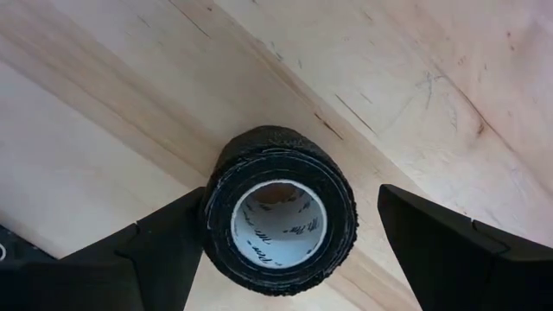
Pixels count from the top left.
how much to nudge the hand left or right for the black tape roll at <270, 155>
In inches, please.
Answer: Left: 0.5 inches
